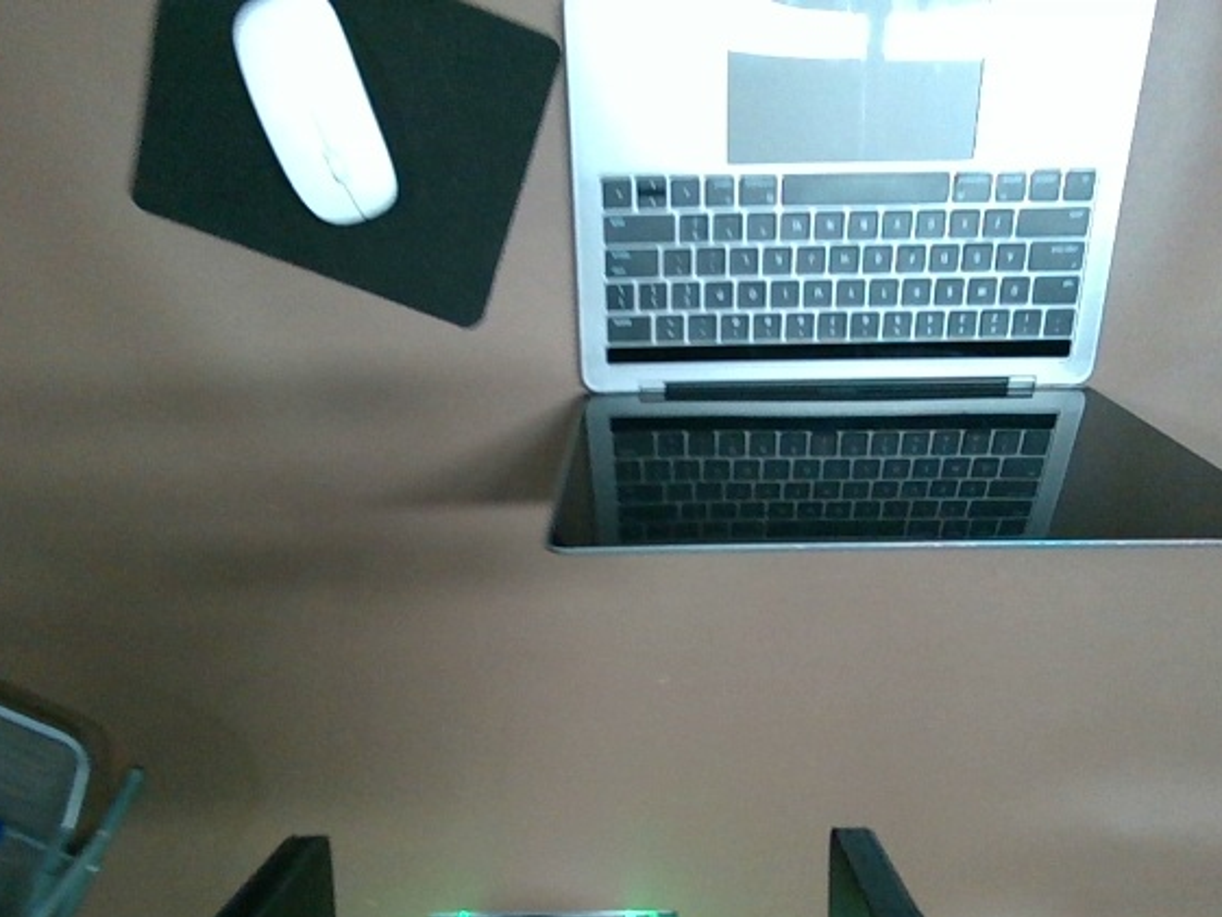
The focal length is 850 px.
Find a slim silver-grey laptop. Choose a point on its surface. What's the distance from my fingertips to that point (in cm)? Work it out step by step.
Where the fingertips would meet: pixel (585, 850), depth ≈ 16.4 cm
Slim silver-grey laptop: pixel (846, 205), depth ≈ 46.5 cm
Forward = object depth - fingertip depth = 46.5 - 16.4 = 30.1 cm
Right of the fingertips ≈ 12.5 cm
Down from the fingertips ≈ -24.3 cm
Straight-line distance = √(forward² + right² + down²) = √(30.1² + 12.5² + (-24.3)²) = 40.7 cm
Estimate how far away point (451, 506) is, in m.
0.537
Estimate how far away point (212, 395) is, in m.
0.512
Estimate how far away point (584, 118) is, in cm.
45.0
